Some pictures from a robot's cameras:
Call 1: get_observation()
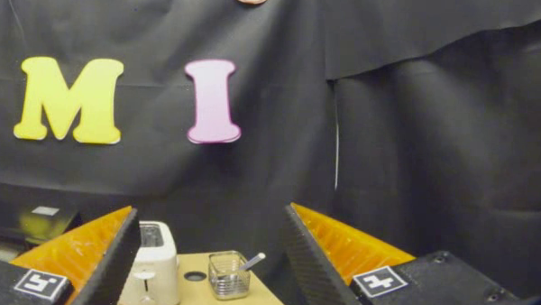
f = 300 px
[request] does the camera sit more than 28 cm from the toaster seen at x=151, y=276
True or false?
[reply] true
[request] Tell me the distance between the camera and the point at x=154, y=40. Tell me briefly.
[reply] The camera is 82.8 cm from the point at x=154, y=40.
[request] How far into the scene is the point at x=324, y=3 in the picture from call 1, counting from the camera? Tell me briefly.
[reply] I'd say 103.9 cm.
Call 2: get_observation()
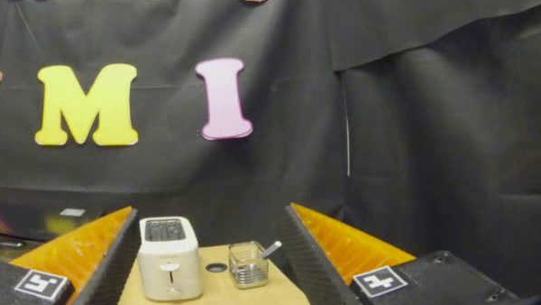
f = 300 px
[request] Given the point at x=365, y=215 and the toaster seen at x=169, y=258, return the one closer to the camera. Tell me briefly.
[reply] It looks like the toaster seen at x=169, y=258 is nearer.
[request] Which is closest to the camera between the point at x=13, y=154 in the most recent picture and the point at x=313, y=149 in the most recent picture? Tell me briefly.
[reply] Closer: the point at x=13, y=154 in the most recent picture
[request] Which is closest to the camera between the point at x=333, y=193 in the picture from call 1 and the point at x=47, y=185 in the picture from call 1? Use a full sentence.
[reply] The closer one is the point at x=47, y=185 in the picture from call 1.
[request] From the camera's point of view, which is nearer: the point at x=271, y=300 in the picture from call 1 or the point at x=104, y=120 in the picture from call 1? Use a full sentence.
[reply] The point at x=271, y=300 in the picture from call 1 is the nearer one.
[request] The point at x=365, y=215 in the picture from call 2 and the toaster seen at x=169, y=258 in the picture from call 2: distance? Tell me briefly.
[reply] Roughly 75.1 cm.
